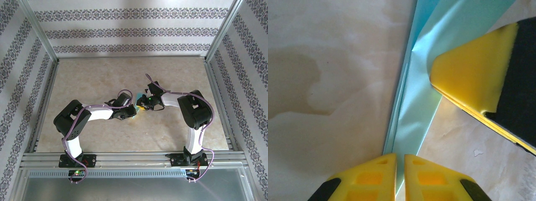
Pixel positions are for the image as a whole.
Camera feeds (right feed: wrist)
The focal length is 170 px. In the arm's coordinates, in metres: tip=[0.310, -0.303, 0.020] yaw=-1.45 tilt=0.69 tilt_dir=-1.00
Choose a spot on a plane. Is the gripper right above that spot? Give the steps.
Plane: pixel (414, 113)
Where the gripper would land: (395, 158)
Error right in the image ≈ 0.011 m
Error up in the image ≈ 0.027 m
Image right, in the arm's axes = (cos(yaw), sin(yaw)) = (cos(-1.45), sin(-1.45)) = (0.121, -0.993)
Image up, in the arm's axes = (-sin(yaw), cos(yaw)) = (0.993, 0.121)
Move = error right × image right + error up × image up = 0.011 × (0.121, -0.993) + 0.027 × (0.993, 0.121) = (0.028, -0.008) m
New position = tip + move = (0.310, -0.303) + (0.028, -0.008) = (0.338, -0.311) m
Distance to move = √(0.028² + (-0.008)²) = 0.029 m
Lined up (within 0.02 m)? 0.029 ≥ 0.02, so no
